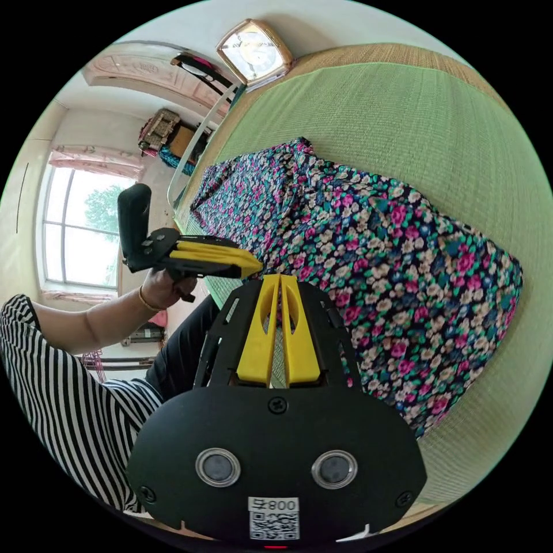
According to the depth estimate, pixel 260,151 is 30.7 cm from the camera.
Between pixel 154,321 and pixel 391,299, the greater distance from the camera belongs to pixel 154,321.
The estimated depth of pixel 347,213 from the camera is 18.5 cm.
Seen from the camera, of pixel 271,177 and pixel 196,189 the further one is pixel 196,189.
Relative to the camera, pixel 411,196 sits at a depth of 12.6 cm.
